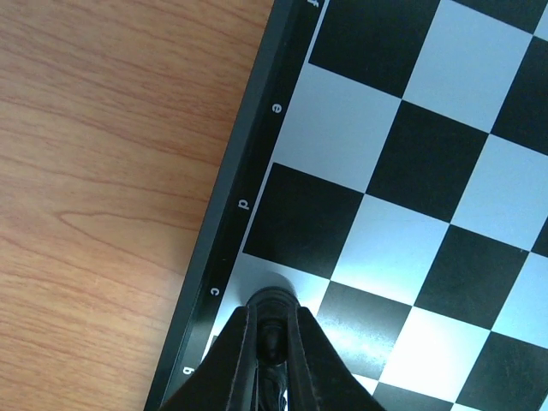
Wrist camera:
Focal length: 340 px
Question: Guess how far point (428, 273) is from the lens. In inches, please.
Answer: 4.5 inches.

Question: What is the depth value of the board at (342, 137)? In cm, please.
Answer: 10.6 centimetres.

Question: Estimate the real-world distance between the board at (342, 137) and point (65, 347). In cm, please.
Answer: 13.3 centimetres.

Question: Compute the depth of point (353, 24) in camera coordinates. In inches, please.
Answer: 3.9 inches.

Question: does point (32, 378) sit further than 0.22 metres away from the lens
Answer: No.

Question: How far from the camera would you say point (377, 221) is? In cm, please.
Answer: 11.1 centimetres.

